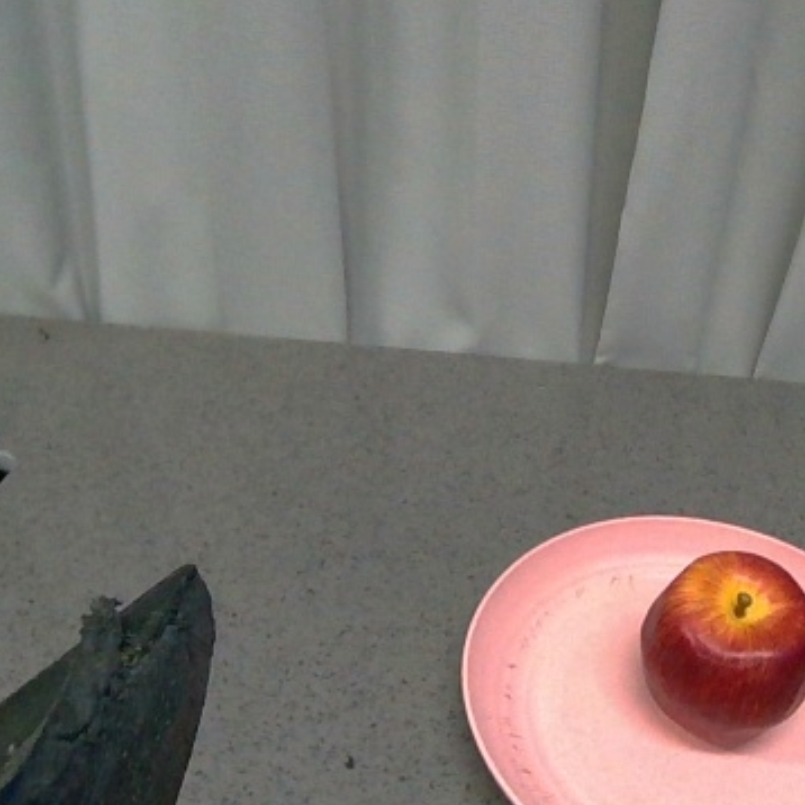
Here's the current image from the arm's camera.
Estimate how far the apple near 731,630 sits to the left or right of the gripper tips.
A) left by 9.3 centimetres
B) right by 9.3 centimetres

B

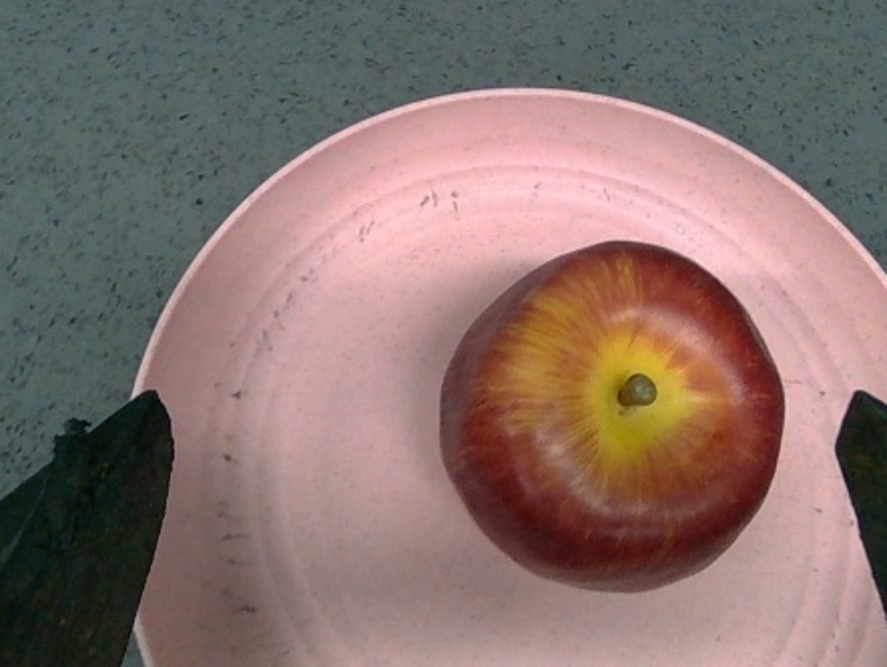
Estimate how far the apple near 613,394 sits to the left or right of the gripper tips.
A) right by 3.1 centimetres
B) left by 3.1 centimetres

A

